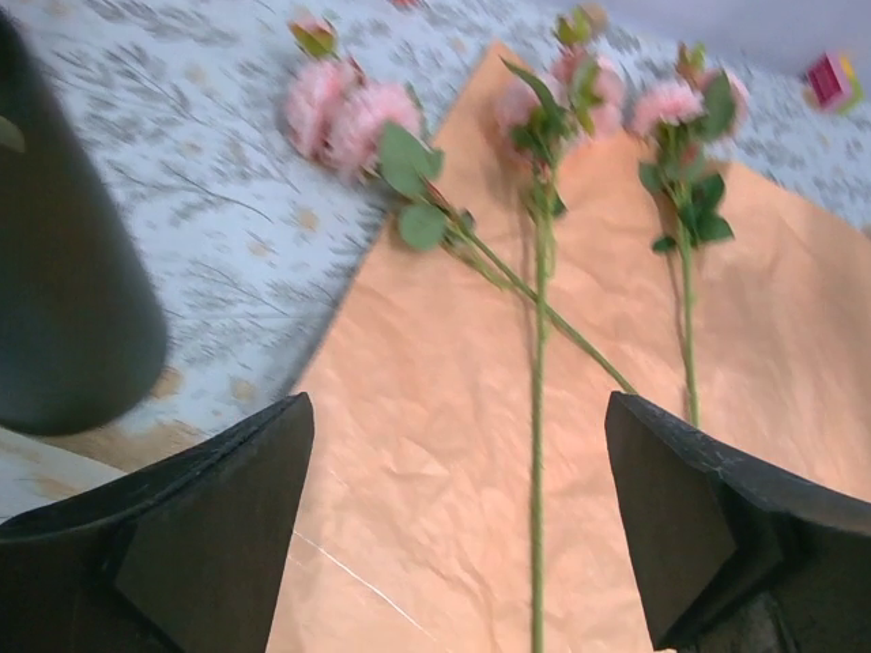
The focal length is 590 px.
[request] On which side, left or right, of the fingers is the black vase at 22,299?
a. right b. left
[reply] b.
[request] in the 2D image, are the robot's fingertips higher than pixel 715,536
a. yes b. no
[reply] a.
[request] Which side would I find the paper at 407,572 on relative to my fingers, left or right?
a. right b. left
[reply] b.
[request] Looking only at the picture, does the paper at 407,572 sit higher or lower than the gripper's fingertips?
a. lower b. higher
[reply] a.
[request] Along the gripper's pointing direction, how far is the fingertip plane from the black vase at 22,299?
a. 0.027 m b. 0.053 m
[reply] b.
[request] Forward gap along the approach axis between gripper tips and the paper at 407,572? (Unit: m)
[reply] 0.027 m
